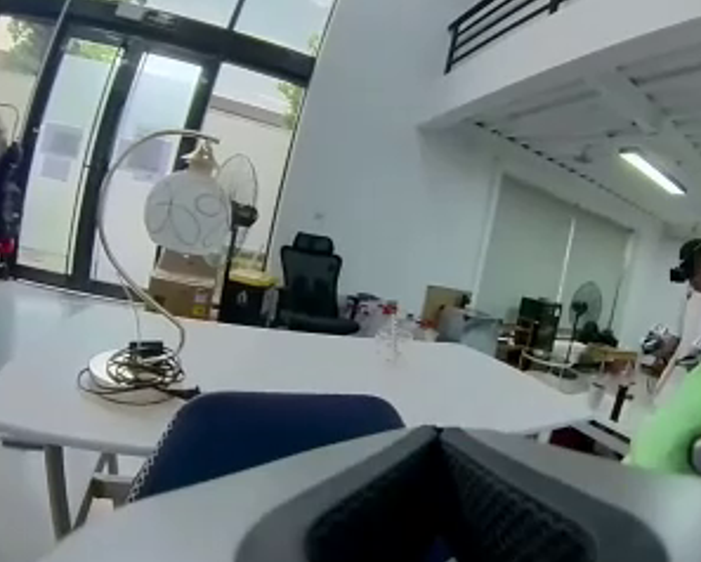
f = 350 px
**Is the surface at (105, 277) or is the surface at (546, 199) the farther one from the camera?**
I'd go with the surface at (546, 199).

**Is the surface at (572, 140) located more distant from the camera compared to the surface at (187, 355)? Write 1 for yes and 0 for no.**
1

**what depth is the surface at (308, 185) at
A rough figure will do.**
3.4m, roughly.

